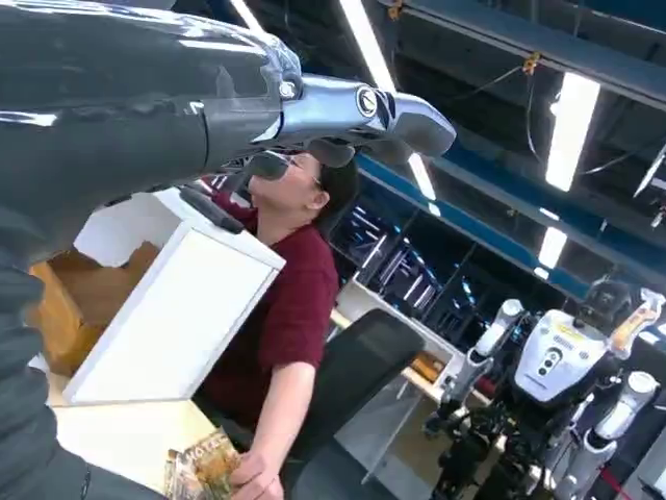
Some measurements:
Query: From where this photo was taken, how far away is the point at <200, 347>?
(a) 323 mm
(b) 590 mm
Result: b
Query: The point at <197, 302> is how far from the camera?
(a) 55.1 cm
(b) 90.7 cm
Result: a
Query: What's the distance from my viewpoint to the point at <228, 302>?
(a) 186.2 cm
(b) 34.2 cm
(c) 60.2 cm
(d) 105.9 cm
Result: c
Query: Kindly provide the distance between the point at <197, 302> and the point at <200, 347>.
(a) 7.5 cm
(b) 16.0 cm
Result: a
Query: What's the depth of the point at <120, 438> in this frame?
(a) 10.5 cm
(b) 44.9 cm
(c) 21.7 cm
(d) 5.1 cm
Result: b
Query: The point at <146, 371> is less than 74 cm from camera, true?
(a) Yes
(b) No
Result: a
